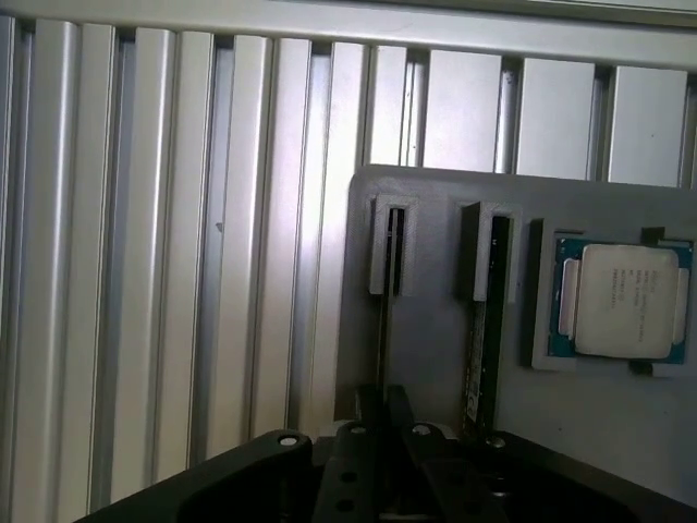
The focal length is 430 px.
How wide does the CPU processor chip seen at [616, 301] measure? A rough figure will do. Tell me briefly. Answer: Close to 2 inches.
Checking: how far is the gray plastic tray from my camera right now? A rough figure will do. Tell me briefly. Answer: I'd estimate 7 inches.
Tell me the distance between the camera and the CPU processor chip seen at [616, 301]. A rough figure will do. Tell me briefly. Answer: Roughly 6 inches from the viewpoint.
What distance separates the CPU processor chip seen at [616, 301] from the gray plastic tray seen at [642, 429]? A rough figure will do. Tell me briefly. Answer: My estimate is 2 inches.
